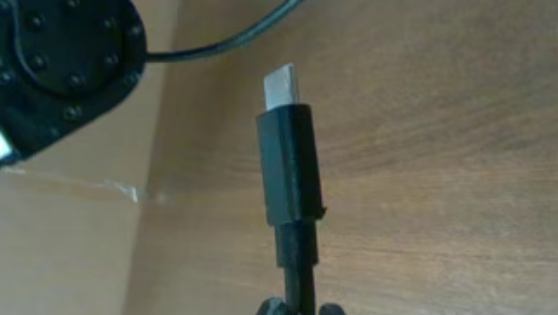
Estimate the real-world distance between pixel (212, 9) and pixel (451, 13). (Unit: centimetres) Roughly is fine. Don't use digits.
Forty-eight centimetres.
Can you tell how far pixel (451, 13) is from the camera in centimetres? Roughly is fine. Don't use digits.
Thirty-eight centimetres.
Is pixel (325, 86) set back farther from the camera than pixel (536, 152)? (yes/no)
Yes.
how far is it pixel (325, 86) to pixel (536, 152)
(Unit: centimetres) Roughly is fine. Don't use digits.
Twenty-three centimetres.
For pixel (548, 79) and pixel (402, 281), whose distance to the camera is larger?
Pixel (402, 281).
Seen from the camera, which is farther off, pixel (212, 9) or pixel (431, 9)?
Pixel (212, 9).
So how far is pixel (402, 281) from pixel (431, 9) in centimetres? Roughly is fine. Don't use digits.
Nineteen centimetres.
